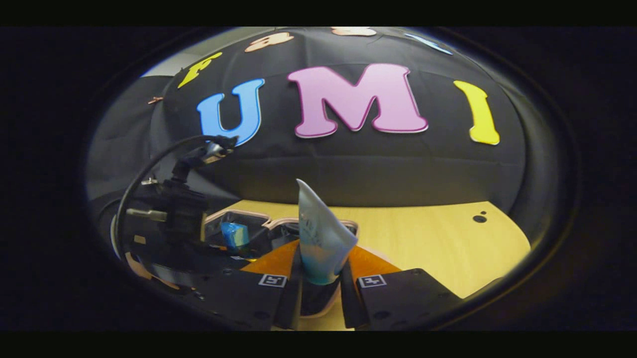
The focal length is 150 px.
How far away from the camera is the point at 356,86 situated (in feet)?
0.96

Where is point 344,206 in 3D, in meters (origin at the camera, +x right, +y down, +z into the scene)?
(0.091, 0.063, 0.531)

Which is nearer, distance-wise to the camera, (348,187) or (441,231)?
(441,231)

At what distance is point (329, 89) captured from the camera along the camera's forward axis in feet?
1.03

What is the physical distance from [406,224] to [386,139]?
28.1cm

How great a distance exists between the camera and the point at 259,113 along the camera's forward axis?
394 mm

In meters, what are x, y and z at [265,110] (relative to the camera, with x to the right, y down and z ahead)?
(-0.167, -0.288, 0.386)

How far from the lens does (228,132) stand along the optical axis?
17.80 inches

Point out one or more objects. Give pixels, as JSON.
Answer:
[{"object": "tube", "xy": [321, 238]}]

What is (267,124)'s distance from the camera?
41.2 cm

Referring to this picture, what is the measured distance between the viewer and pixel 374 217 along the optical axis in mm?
448

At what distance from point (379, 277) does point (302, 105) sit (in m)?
0.45

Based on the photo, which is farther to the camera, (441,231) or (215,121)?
(215,121)

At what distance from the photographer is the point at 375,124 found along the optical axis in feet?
1.13

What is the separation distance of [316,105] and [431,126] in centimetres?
34.4

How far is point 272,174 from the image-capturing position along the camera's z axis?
0.52 metres

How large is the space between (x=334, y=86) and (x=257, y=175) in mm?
448

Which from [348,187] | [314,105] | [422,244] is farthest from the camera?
[348,187]
